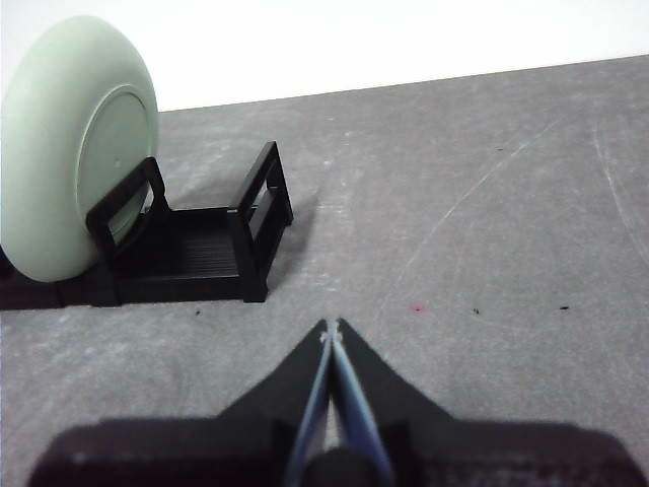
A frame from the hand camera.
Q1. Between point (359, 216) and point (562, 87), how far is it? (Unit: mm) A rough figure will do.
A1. 387 millimetres

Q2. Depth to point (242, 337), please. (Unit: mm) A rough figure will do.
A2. 311 millimetres

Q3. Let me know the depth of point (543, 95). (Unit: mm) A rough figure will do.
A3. 601 millimetres

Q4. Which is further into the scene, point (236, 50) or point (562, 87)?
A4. point (236, 50)

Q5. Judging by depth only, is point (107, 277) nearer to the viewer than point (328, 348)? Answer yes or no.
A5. no

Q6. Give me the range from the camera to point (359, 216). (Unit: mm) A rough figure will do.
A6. 419 millimetres

